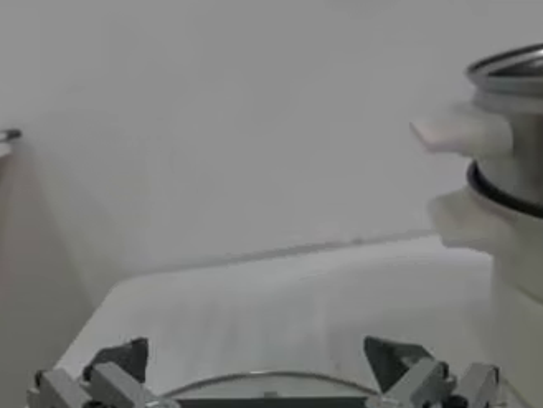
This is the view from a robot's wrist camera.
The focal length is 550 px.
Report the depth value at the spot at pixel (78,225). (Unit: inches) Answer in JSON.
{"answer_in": 28.7}
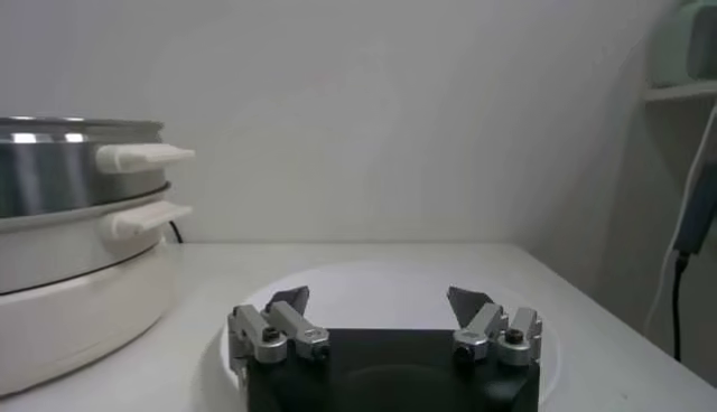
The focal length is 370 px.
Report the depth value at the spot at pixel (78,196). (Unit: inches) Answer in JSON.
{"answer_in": 11.7}
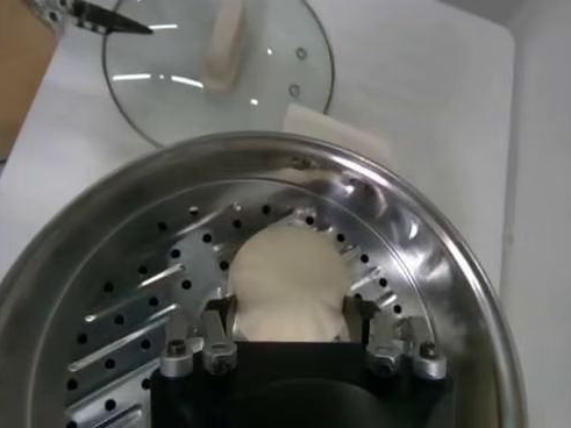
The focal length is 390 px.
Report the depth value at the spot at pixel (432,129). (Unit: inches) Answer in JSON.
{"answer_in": 20.7}
